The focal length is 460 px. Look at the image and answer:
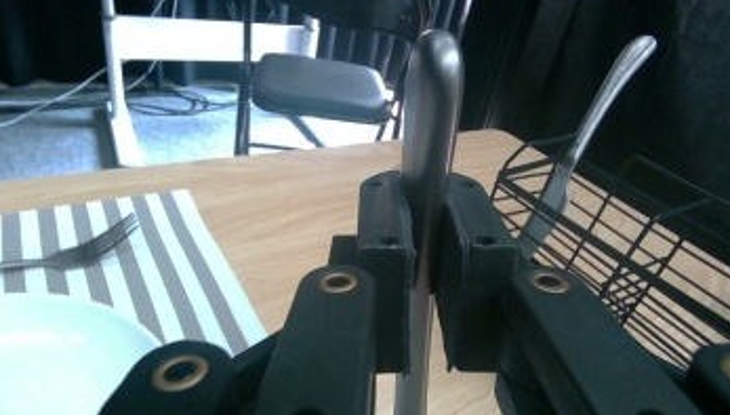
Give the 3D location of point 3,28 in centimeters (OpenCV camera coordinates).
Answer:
(-131.0, -64.9, 165.6)

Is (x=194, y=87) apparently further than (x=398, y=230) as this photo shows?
Yes

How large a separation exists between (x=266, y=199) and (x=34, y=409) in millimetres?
246

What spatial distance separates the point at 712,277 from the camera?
477 mm

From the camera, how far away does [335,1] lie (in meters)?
1.018

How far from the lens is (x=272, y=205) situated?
439 millimetres

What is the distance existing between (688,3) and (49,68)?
2204mm

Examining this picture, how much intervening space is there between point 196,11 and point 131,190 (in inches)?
66.53

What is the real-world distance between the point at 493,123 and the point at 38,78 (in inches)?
70.01

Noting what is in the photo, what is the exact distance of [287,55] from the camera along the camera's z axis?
137.9 centimetres

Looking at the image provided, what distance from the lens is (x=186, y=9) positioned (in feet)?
5.950

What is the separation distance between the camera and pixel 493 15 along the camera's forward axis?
1.439 metres

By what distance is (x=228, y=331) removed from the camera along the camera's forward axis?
12.14 inches

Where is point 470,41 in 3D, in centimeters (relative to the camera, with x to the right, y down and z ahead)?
(35.4, -55.8, 151.1)

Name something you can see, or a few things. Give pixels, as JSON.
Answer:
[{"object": "knife", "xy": [428, 91]}]

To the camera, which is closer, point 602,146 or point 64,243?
point 64,243

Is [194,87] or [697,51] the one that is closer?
[697,51]

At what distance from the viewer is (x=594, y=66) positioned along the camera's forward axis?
1.422 m
